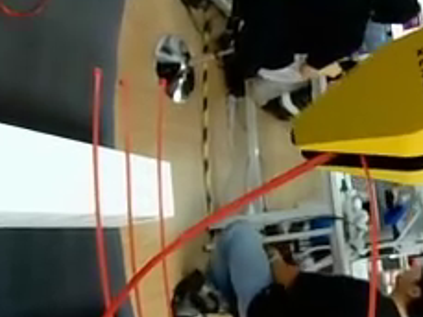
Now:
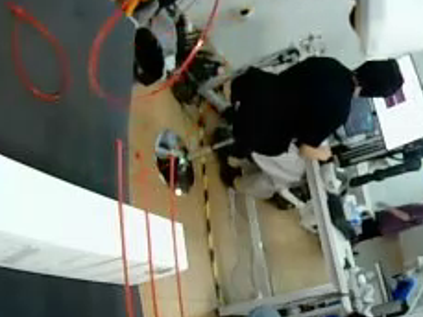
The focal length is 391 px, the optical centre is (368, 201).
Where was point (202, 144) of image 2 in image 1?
[206, 50]
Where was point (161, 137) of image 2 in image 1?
[163, 41]
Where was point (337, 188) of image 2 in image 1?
hidden
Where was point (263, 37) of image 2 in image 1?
out of view
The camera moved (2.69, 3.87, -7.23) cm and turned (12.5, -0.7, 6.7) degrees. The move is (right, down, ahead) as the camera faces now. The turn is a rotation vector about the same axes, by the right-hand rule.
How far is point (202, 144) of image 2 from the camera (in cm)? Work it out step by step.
Match in image 1: (206, 50)
Lens distortion: too large to triangulate
Depth by eye ~ 239.3 cm
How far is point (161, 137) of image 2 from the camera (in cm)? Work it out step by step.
Match in image 1: (163, 41)
Lens distortion: too large to triangulate
Depth by eye ~ 191.2 cm
